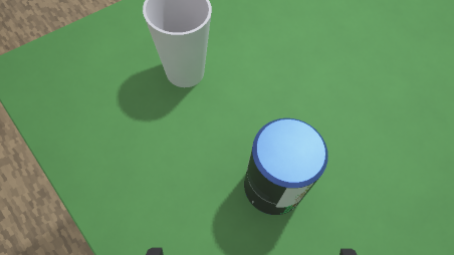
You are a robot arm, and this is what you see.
the can ahead of fingertips along the gripper's axis (cm): 16.9
left/right shift for the can (cm; positive means left): -3.1
the cup sideways distance from gripper (cm; use signs: + is left): 9.2
the spot at pixel 282,209 fingertip range (cm): 25.3
forward gap from the gripper tips along the approach axis to the cup (cm): 36.4
